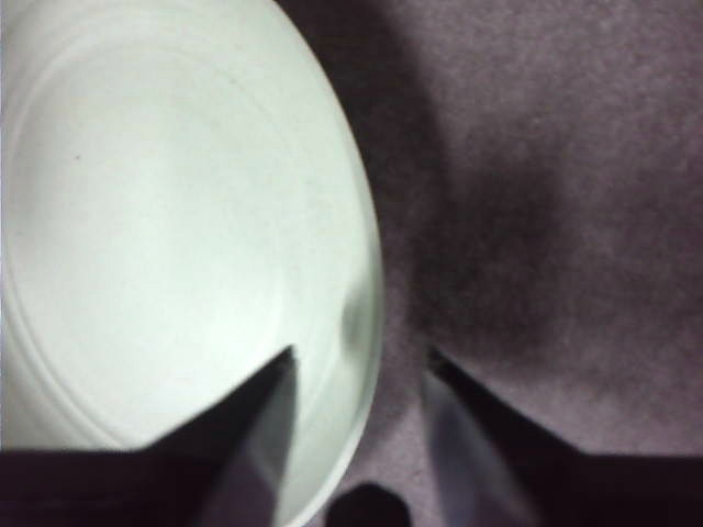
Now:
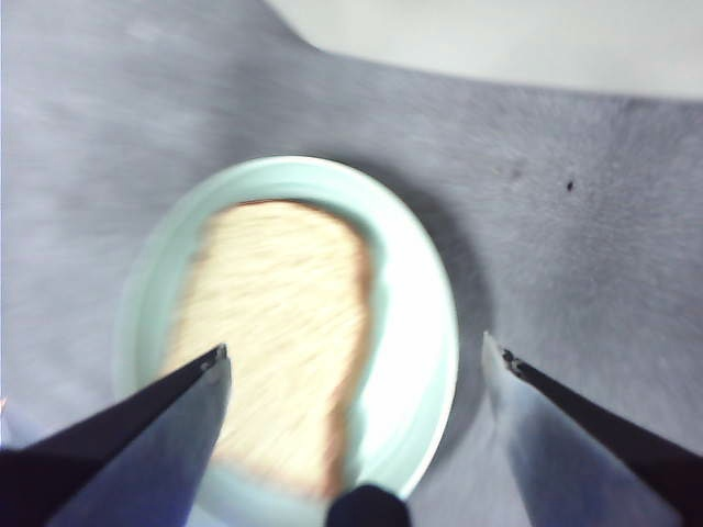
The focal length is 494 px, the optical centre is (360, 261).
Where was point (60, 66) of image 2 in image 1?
out of view
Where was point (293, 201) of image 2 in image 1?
out of view
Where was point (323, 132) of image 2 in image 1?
out of view
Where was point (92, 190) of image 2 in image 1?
out of view
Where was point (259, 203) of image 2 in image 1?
out of view
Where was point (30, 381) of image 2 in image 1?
out of view
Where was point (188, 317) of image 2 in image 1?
out of view
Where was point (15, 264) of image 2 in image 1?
out of view
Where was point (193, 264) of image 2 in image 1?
out of view
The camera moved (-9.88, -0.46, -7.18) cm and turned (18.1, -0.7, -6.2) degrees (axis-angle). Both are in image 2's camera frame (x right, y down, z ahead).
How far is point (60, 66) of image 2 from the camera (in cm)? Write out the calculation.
Same point in image 1: out of view, so can't triangulate
Estimated depth ≈ 41.0 cm
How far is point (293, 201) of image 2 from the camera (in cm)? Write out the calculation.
Same point in image 1: out of view, so can't triangulate
Estimated depth ≈ 27.2 cm
